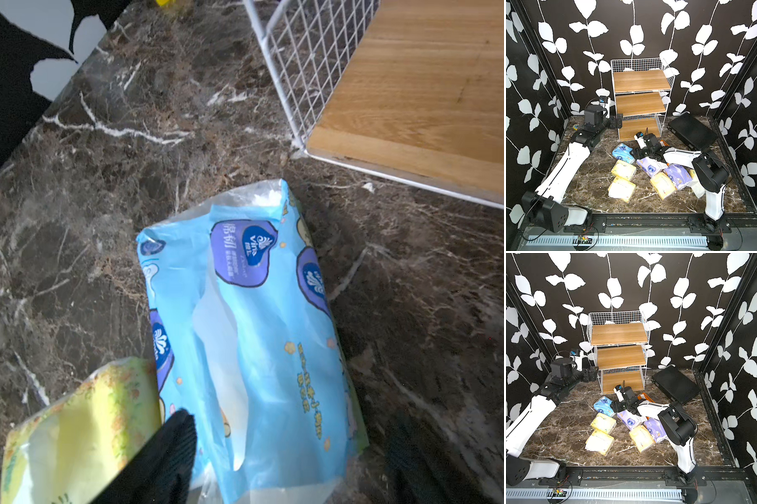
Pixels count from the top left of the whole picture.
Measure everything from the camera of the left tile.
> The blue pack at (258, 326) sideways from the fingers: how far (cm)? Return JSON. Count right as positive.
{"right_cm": -1.4}
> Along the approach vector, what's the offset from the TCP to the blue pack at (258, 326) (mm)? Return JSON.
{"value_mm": 40}
